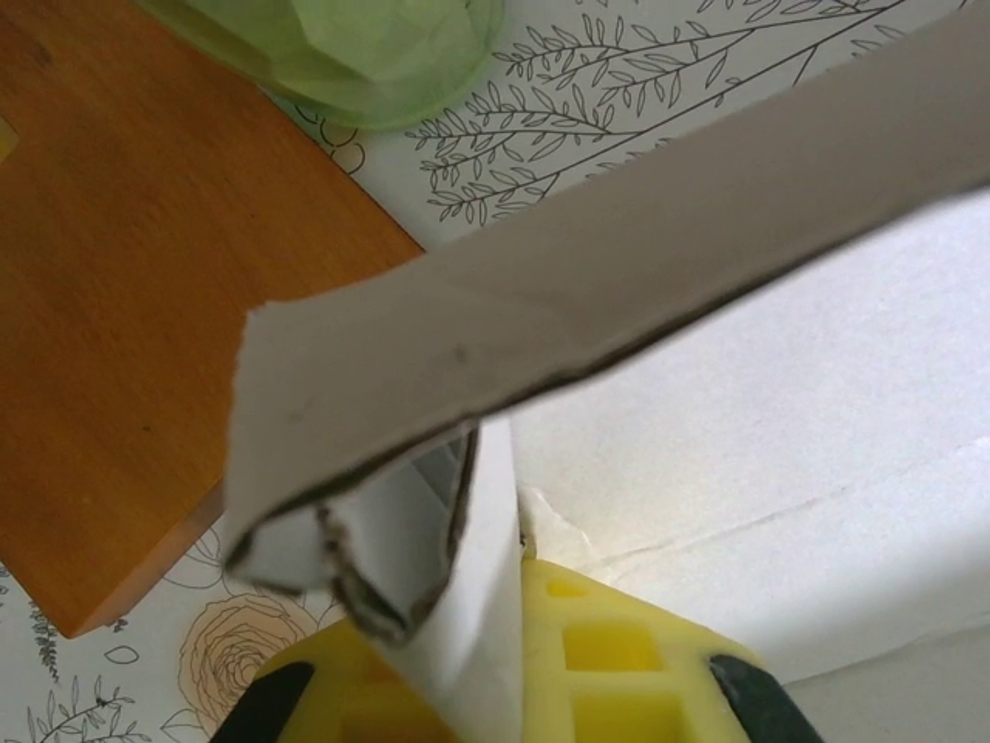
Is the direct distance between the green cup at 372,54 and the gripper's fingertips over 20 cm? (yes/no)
No

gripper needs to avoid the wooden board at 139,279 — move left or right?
right

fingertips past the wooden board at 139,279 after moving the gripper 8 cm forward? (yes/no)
Yes

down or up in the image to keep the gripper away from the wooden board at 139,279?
down

